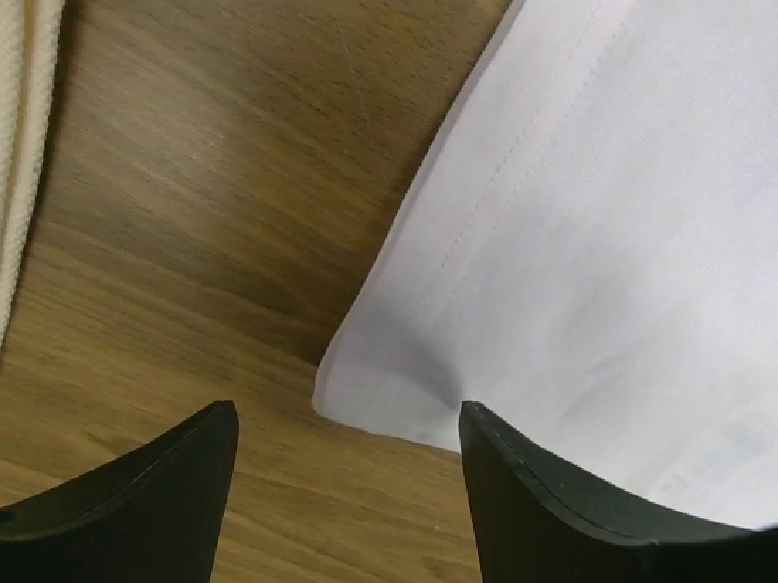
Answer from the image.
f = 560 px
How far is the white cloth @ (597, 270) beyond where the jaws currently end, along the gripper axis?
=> Something like 25 millimeters.
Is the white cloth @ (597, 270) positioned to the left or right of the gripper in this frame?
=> right
